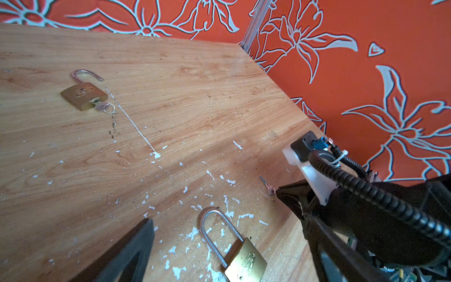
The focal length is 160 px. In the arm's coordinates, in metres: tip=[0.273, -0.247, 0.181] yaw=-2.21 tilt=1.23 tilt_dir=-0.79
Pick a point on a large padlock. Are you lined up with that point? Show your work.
Large padlock: at (243, 261)
Going straight down, the gripper lands at: (177, 260)
Error right in the picture ≈ 0.091 m
Error up in the picture ≈ 0.002 m
Picture right, in the arm's axes = (cos(yaw), sin(yaw)) = (cos(-2.21), sin(-2.21)) = (-0.597, -0.803)
Picture up, in the arm's axes = (-sin(yaw), cos(yaw)) = (0.803, -0.597)
Move = error right × picture right + error up × picture up = 0.091 × (-0.597, -0.803) + 0.002 × (0.803, -0.597) = (-0.053, -0.074) m
Target = tip + move = (0.273, -0.247) + (-0.053, -0.074) = (0.220, -0.321) m
Distance to move = √((-0.053)² + (-0.074)²) = 0.091 m
Lined up (within 0.02 m)? 0.091 ≥ 0.02, so no
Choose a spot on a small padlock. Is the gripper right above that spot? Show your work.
Small padlock: at (84, 95)
Going straight down, the gripper lands at: (177, 260)
Error right in the picture ≈ -0.204 m
Error up in the picture ≈ 0.204 m
Picture right, in the arm's axes = (cos(yaw), sin(yaw)) = (cos(-2.21), sin(-2.21)) = (-0.597, -0.803)
Picture up, in the arm's axes = (-sin(yaw), cos(yaw)) = (0.803, -0.597)
Move = error right × picture right + error up × picture up = -0.204 × (-0.597, -0.803) + 0.204 × (0.803, -0.597) = (0.286, 0.042) m
Target = tip + move = (0.273, -0.247) + (0.286, 0.042) = (0.559, -0.205) m
Distance to move = √(0.286² + 0.042²) = 0.289 m
Lined up (within 0.02 m)? 0.289 ≥ 0.02, so no
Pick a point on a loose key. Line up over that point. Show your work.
Loose key: at (267, 186)
Going straight down, the gripper lands at: (177, 260)
Error right in the picture ≈ 0.162 m
Error up in the picture ≈ 0.126 m
Picture right, in the arm's axes = (cos(yaw), sin(yaw)) = (cos(-2.21), sin(-2.21)) = (-0.597, -0.803)
Picture up, in the arm's axes = (-sin(yaw), cos(yaw)) = (0.803, -0.597)
Move = error right × picture right + error up × picture up = 0.162 × (-0.597, -0.803) + 0.126 × (0.803, -0.597) = (0.004, -0.205) m
Target = tip + move = (0.273, -0.247) + (0.004, -0.205) = (0.277, -0.452) m
Distance to move = √(0.004² + (-0.205)²) = 0.205 m
Already lined up (within 0.02 m)? 0.205 ≥ 0.02, so no
